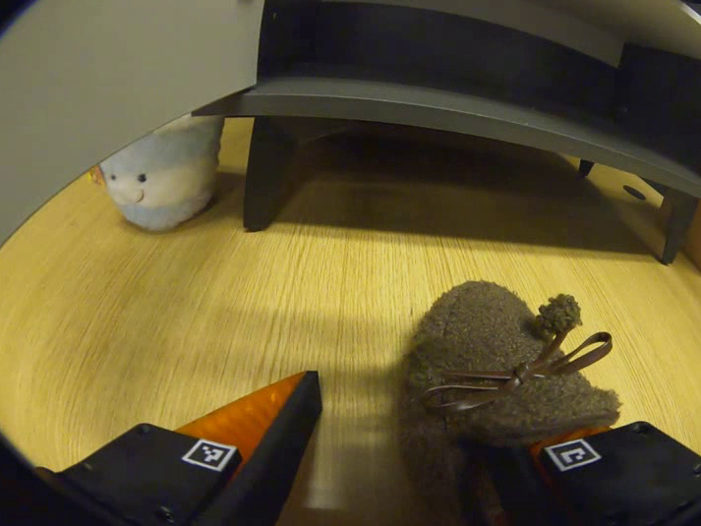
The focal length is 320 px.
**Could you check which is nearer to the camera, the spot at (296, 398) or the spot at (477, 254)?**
The spot at (296, 398).

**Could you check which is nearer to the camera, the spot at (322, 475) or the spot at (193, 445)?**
The spot at (193, 445).

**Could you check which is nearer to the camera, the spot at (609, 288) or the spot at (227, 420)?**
The spot at (227, 420).

